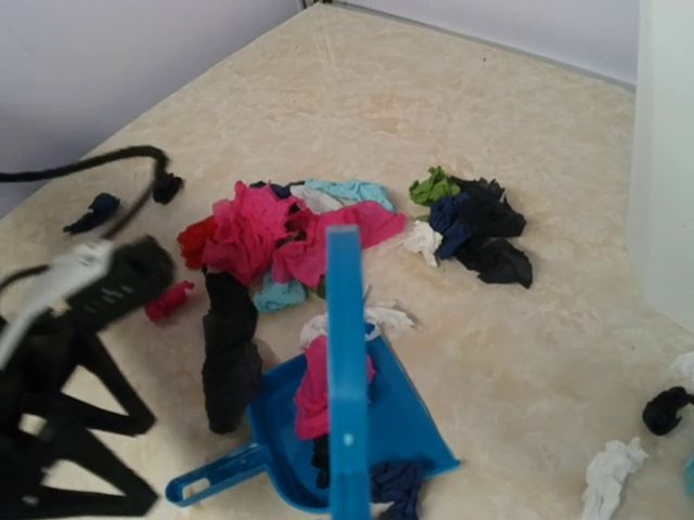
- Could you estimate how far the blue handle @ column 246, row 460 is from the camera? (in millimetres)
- 357 mm.
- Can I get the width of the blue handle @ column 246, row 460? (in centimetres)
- 2.0 cm.
